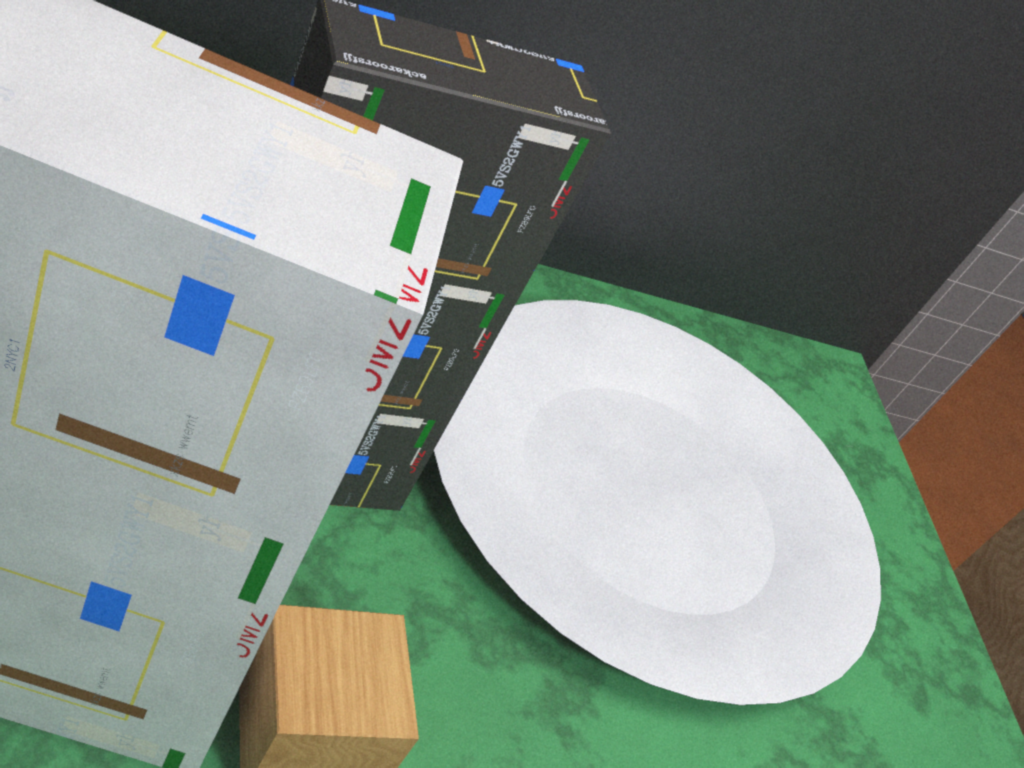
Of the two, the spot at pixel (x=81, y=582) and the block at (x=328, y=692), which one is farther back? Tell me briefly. That's the block at (x=328, y=692).
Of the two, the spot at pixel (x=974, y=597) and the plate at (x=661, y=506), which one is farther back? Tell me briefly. That's the spot at pixel (x=974, y=597).
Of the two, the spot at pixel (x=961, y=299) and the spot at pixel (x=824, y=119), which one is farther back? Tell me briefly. That's the spot at pixel (x=961, y=299).
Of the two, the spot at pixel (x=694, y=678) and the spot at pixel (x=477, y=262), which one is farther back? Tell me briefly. That's the spot at pixel (x=694, y=678).
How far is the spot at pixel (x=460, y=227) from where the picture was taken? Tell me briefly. 35 centimetres.
